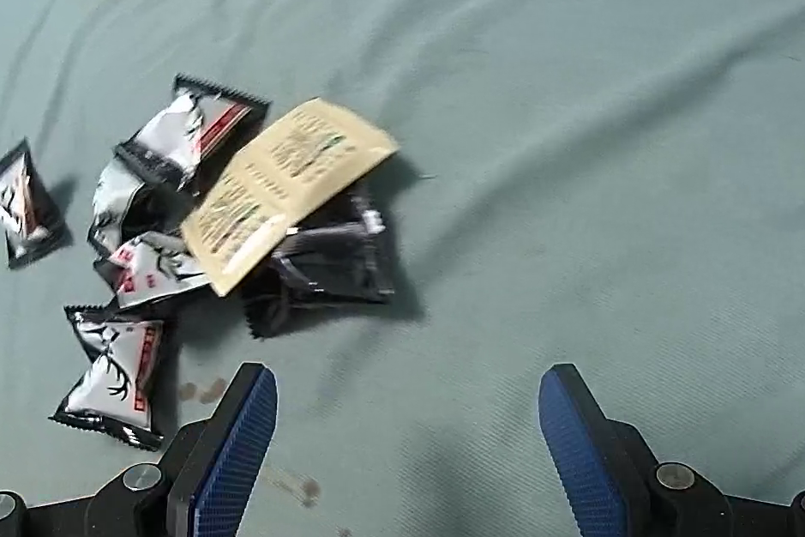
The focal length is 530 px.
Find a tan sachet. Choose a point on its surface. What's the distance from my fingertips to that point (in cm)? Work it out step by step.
Where the fingertips would meet: at (412, 384), depth ≈ 12.9 cm
Tan sachet: at (320, 147), depth ≈ 22.5 cm
Ahead = object depth - fingertip depth = 22.5 - 12.9 = 9.6 cm
Right of the fingertips ≈ -3.9 cm
Down from the fingertips ≈ -7.6 cm
Distance = √(ahead² + right² + down²) = √(9.6² + (-3.9)² + (-7.6)²) = 12.9 cm
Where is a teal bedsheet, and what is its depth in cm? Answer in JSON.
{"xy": [672, 170], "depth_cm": 21.7}
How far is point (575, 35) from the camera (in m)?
0.256
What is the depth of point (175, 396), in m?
0.218
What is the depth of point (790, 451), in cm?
15.9
